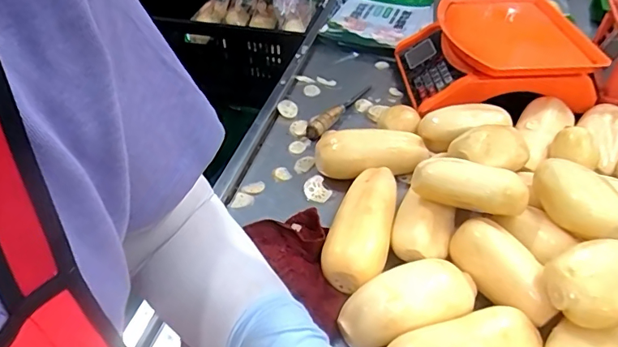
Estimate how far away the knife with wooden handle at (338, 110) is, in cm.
82.9
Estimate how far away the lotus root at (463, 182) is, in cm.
57.2
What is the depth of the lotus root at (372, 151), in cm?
70.4
